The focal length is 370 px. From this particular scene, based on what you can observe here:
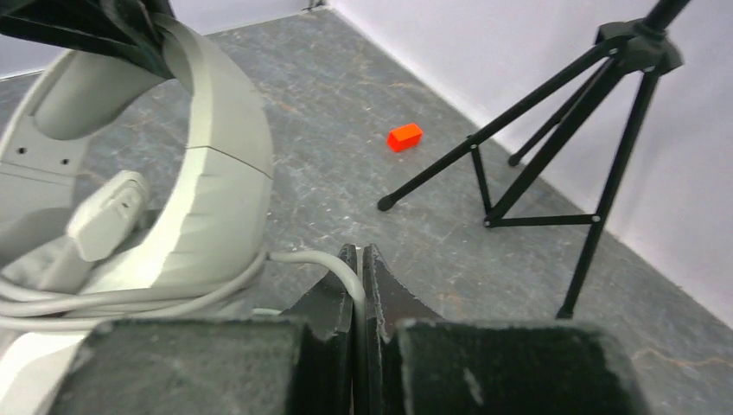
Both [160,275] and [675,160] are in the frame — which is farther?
[675,160]

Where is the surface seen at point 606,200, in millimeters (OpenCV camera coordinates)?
(242, -9, 372)

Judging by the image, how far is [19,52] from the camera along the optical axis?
0.569 m

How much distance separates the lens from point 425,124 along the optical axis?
0.650 m

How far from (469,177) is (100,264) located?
53.8 cm

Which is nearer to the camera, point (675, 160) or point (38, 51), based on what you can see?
point (675, 160)

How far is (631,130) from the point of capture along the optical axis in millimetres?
334

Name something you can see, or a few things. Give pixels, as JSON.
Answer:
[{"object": "thin pale cable", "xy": [302, 258]}]

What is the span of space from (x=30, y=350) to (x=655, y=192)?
0.673 m

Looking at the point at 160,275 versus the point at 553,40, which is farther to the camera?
the point at 553,40

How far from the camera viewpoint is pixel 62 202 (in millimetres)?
224

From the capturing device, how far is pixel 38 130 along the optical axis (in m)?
0.208

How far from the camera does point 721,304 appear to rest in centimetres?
52.9

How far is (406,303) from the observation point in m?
0.087

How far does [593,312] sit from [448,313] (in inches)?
8.10

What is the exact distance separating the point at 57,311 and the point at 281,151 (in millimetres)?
452

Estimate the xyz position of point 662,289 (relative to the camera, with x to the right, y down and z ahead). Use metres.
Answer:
(0.432, 0.117, 0.536)

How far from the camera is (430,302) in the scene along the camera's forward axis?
451mm
